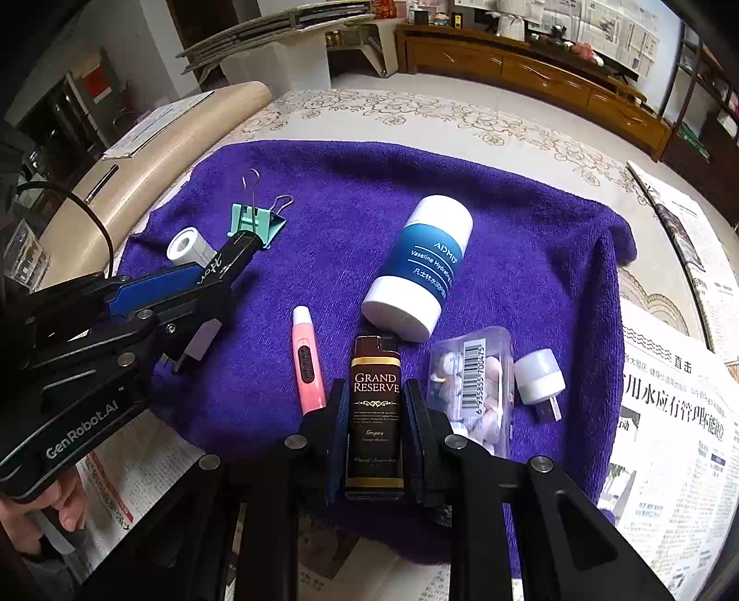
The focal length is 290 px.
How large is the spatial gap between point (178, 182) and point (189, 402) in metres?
0.291

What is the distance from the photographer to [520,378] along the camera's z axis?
11.9cm

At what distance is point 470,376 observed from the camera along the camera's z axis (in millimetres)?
102

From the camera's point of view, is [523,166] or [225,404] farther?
[523,166]

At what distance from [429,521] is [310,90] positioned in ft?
1.771

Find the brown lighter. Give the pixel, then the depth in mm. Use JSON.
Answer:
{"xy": [375, 407], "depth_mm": 113}

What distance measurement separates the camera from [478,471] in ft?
0.205

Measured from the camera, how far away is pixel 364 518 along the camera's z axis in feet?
0.343

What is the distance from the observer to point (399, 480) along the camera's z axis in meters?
0.097

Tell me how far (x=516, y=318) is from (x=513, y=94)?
6.086 ft

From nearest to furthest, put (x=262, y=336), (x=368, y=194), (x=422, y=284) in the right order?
1. (x=422, y=284)
2. (x=262, y=336)
3. (x=368, y=194)

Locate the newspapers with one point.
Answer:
[670, 416]

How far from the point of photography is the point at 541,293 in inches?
5.95

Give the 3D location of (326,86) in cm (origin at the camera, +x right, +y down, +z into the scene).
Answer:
(-26.9, -126.7, 118.3)

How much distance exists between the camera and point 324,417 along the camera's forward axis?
0.090m

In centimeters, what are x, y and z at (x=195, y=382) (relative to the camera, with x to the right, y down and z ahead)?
(-11.0, 4.0, 14.5)

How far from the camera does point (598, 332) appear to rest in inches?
4.51

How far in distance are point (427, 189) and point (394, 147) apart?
38mm

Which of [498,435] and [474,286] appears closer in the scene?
[498,435]
